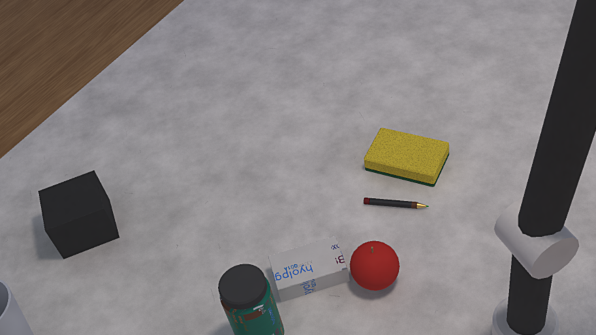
[request] the depth at the box at (x=77, y=214) in centimetres? A rough figure will do. Tell me briefly.
[reply] Somewhere near 108 cm.
[request] the depth at the sponge at (x=406, y=156) in centimetres? A rough figure will do. Tell me briefly.
[reply] Somewhere near 111 cm.
[request] the depth at the pen at (x=393, y=203) in centimetres? A rough figure will do. Tell me briefly.
[reply] Somewhere near 108 cm.
[request] the depth at the surface at (x=547, y=131) in centimetres? A rough figure will do. Tell me briefly.
[reply] Somewhere near 67 cm.
